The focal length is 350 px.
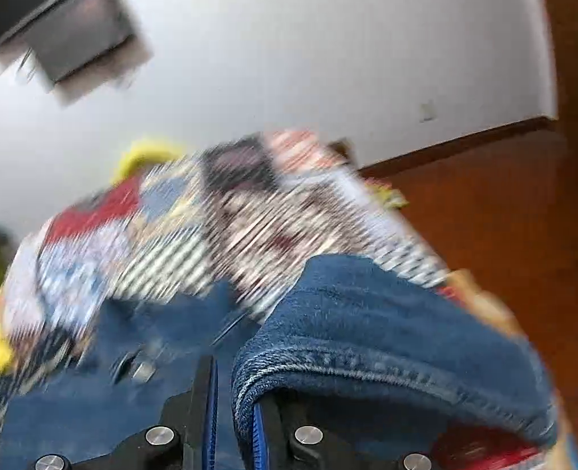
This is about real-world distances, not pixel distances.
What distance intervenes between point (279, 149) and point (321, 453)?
0.712 meters

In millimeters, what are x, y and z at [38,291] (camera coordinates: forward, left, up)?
(558, 487, -99)

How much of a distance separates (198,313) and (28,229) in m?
1.522

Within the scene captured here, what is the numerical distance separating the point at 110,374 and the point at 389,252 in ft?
1.212

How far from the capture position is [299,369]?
0.087m

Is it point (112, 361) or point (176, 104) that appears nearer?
point (112, 361)

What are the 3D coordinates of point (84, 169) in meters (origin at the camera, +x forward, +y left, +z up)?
(1.310, 0.854, 0.308)

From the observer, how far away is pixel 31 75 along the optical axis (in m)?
1.031

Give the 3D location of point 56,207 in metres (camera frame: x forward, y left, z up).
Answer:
(1.362, 1.048, 0.158)

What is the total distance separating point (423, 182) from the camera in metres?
1.499

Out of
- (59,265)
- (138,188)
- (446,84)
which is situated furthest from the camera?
(446,84)

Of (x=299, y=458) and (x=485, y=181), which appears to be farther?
(x=485, y=181)

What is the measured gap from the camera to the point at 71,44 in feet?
3.176

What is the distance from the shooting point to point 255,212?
1.928 feet

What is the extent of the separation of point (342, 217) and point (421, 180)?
1.112 meters

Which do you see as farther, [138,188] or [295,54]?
[295,54]

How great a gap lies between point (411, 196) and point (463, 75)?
670 millimetres

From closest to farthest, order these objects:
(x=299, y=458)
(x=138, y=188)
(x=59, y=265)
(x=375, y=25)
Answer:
1. (x=299, y=458)
2. (x=59, y=265)
3. (x=138, y=188)
4. (x=375, y=25)

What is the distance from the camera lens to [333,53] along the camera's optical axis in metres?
1.276

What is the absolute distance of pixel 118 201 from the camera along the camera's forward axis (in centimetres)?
69.1

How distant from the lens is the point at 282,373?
0.086 meters

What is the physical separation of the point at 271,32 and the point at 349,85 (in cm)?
37.8

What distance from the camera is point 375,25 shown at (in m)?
1.227
